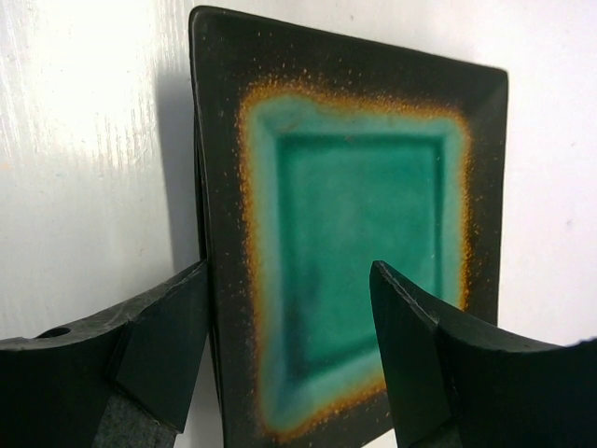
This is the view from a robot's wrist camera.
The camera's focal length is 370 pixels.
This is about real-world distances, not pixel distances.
**Question:** How far is pixel (377, 293) away from pixel (271, 343)? Reply in plain English.
**Answer:** About 6.2 cm, straight-line.

**Question:** what is distance of pixel (367, 131) to the camera
Reply in plain English.
**Answer:** I'd say 18.9 cm.

**Question:** What is the distance between pixel (367, 131) and pixel (351, 389), measured point to point? Reply in plain English.
**Answer:** Somewhere around 13.9 cm.

**Question:** Give the depth of pixel (473, 246) relative to the camera. Reply in plain English.
**Answer:** Estimated at 24.3 cm.

**Question:** What's the depth of pixel (377, 293) in this frame? Reply in plain English.
**Answer:** Its depth is about 13.2 cm.

